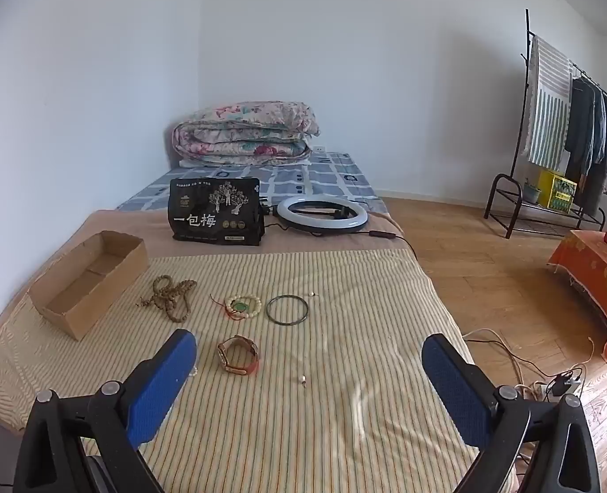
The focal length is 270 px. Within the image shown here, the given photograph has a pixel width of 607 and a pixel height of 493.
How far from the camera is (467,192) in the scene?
188.6 cm

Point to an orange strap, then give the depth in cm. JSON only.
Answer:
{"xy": [238, 355], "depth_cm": 36.3}

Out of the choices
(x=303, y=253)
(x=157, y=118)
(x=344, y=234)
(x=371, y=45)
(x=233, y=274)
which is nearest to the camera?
(x=233, y=274)

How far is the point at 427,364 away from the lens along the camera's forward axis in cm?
9.4

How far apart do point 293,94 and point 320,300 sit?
1538 mm

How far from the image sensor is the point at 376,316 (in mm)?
440

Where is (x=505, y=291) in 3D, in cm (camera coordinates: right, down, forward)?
(94.3, 20.4, 100.9)

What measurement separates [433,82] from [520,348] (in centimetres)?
170.1

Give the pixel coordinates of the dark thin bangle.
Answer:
[287,309]

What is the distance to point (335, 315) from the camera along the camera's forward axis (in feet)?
1.44

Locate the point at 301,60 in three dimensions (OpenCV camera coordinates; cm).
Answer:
(-1.6, -118.7, 145.3)

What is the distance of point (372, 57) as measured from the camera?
142.9cm

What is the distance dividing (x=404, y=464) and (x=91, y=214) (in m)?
1.05

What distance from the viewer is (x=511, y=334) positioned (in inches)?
30.87

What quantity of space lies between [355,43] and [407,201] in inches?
46.76

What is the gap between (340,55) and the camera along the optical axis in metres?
1.43

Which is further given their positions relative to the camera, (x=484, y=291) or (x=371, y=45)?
(x=371, y=45)

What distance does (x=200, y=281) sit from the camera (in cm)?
50.1

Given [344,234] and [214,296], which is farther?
[344,234]
